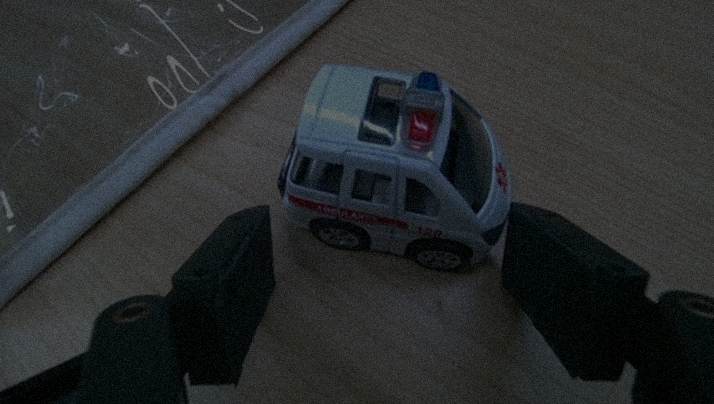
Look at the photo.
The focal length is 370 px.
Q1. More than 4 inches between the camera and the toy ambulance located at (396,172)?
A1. no

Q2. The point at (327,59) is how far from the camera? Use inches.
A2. 5.9

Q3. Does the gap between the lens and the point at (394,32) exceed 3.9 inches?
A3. yes

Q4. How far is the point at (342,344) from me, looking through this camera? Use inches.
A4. 3.8

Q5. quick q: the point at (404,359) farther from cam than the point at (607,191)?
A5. no

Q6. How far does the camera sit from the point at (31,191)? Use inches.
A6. 4.8

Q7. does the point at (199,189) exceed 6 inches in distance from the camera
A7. no

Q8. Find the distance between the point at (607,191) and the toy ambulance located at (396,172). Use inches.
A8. 3.4

